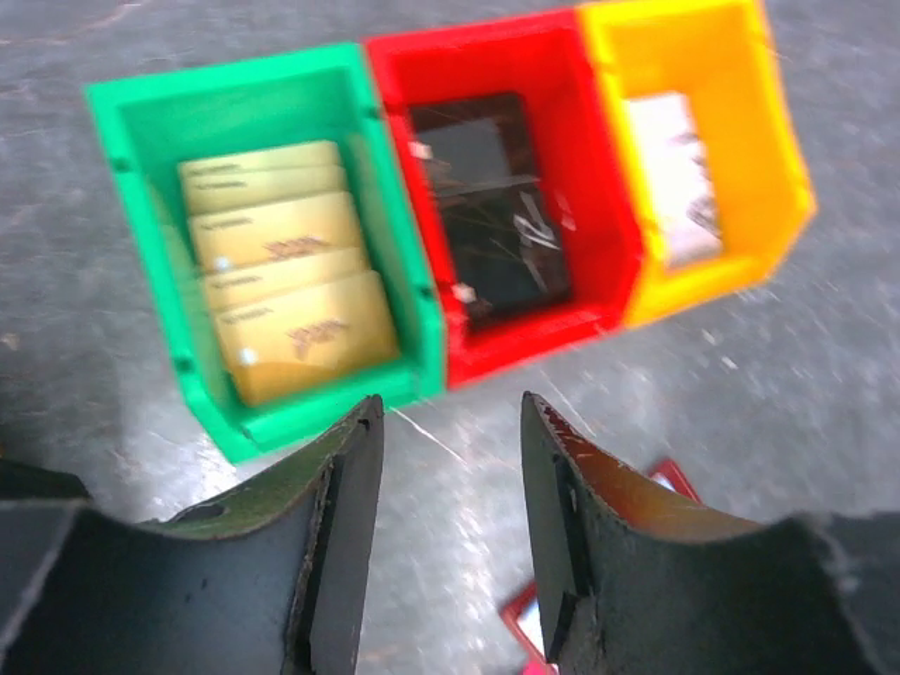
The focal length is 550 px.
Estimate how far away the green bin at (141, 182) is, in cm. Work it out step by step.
Physical span ≈ 11.9 cm
Opposite edges: (149, 278), (407, 198)
Apparent span = sqrt((407 - 149)^2 + (278 - 198)^2) = 270 px
Depth = focal length * physical span / apparent span = 550 * 11.9 / 270 = 24.2 cm
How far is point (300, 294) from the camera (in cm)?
30.7
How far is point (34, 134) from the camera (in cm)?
29.2
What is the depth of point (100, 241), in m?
0.299
